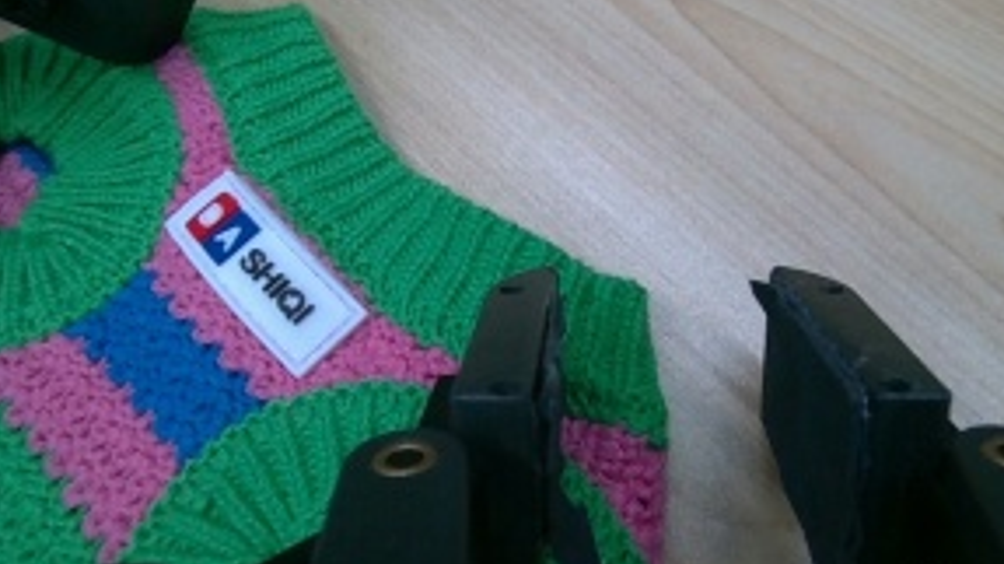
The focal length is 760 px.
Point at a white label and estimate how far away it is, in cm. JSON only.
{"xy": [278, 289], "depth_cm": 11.8}
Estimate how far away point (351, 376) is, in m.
0.097
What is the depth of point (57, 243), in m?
0.126
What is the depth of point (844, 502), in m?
0.070
